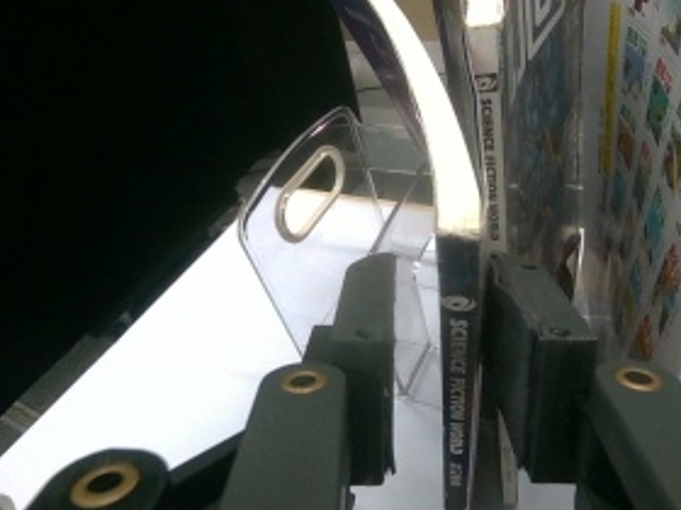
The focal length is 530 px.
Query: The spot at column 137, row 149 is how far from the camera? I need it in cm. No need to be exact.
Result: Maybe 132 centimeters.
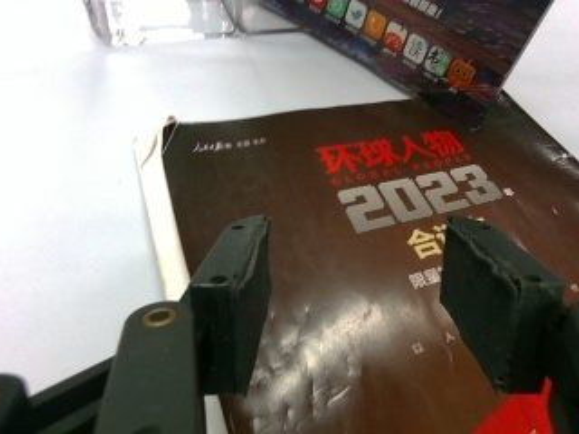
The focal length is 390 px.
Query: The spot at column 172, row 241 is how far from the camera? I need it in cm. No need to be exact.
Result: Maybe 15 centimeters.
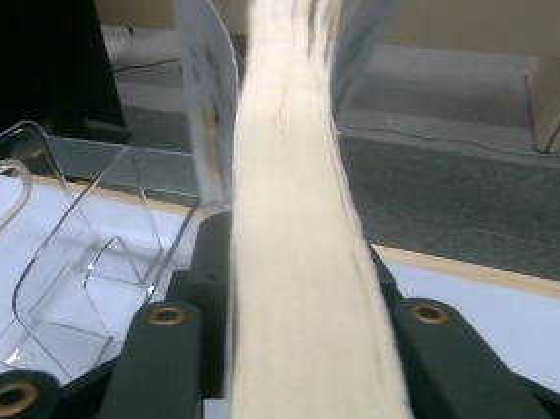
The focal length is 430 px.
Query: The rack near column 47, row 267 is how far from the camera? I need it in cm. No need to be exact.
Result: Maybe 24 centimeters.
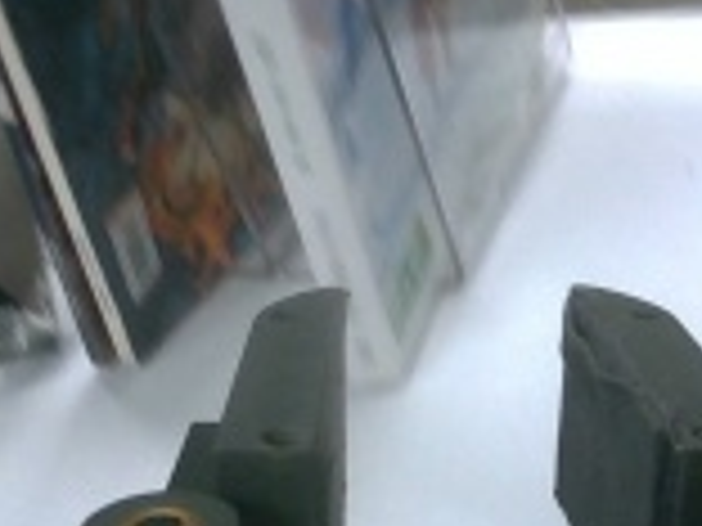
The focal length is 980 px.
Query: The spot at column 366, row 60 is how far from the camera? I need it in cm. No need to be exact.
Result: Maybe 27 centimeters.
